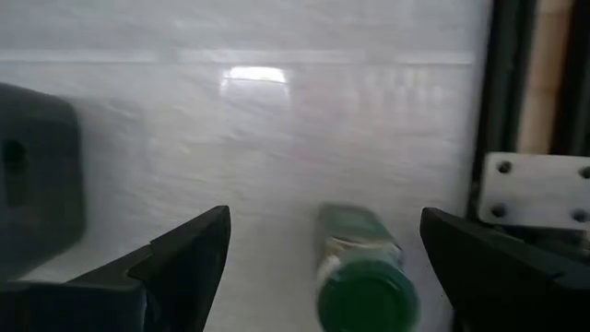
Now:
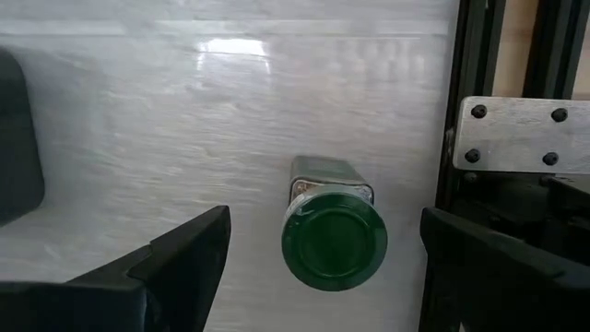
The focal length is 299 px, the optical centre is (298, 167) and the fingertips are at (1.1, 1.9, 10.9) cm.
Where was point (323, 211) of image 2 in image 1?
[357, 277]
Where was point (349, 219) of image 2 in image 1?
[382, 285]
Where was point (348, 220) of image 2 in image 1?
[380, 286]
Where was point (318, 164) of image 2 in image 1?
[346, 218]
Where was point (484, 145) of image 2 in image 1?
[511, 200]
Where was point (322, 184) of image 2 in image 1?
[355, 248]
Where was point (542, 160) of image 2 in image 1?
[571, 216]
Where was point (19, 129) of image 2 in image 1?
[67, 165]
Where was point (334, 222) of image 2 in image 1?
[368, 287]
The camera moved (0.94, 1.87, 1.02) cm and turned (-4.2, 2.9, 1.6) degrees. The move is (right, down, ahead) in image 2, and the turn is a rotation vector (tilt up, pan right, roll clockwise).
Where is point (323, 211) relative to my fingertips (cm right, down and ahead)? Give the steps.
Same point in image 1: (357, 277)
Lens distortion: small
Corrected for the turn = (357, 277) rotated by (4.2, -2.9, -1.6) degrees = (343, 250)
Shift in y = 250 - 211 = 39 px
Pixels from centre = 250 - 167 = 83 px
Depth = (focal length · move down - pixels from centre · move ahead) / shift = (299 · 1.87 - 83 · 1.02) / 39 = (559.13 - 84.66) / 39 = 474.47 / 39 = 12.2 cm
Right of the camera = (x - centre x) · depth / focal length = (323 - 298) · 12.2 / 299 = 1.0 cm
Down from the camera = (y - centre y) · depth / focal length = (211 - 167) · 12.2 / 299 = 1.8 cm
Offset = (right, down, depth) - fingertips = (1.0, 1.8, 12.2) - (1.1, 1.9, 10.9) = (-0.1, -0.1, 1.3) cm
Would closing now pinch that exact spot? maybe
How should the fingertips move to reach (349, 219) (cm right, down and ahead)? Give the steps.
Same point in image 1: (382, 285)
Lens distortion: small
Corrected for the turn = (382, 285) rotated by (4.2, -2.9, -1.6) degrees = (367, 257)
Shift in y = 257 - 219 = 38 px
Pixels from centre = 257 - 167 = 90 px
Depth = (focal length · move down - pixels from centre · move ahead) / shift = (299 · 1.87 - 90 · 1.02) / 38 = (559.13 - 91.8) / 38 = 467.33 / 38 = 12.3 cm
Right of the camera = (x - centre x) · depth / focal length = (349 - 298) · 12.3 / 299 = 2.1 cm
Down from the camera = (y - centre y) · depth / focal length = (219 - 167) · 12.3 / 299 = 2.1 cm
Offset = (right, down, depth) - fingertips = (2.1, 2.1, 12.3) - (1.1, 1.9, 10.9) = (1.0, 0.2, 1.4) cm
Would closing now pinch that exact spot? maybe
